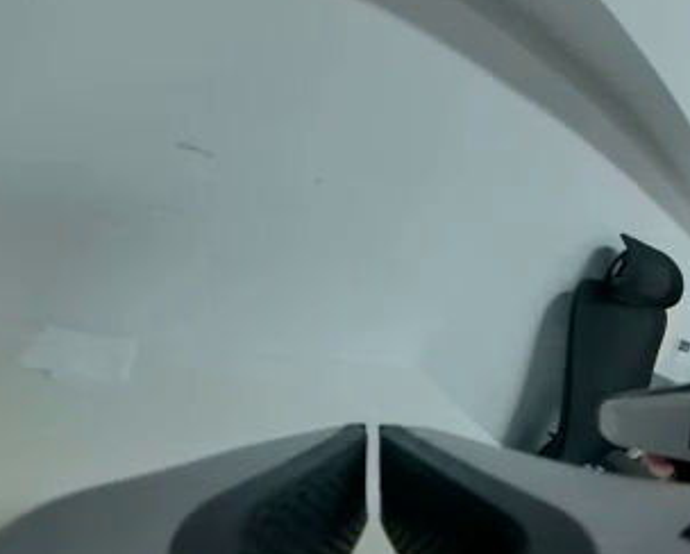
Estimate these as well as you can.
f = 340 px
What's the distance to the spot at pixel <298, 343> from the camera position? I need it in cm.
53.2 cm.
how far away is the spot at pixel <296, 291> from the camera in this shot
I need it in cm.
50.7 cm.
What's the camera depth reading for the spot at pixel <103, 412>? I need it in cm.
30.8 cm.
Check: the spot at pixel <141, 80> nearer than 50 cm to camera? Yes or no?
Yes.
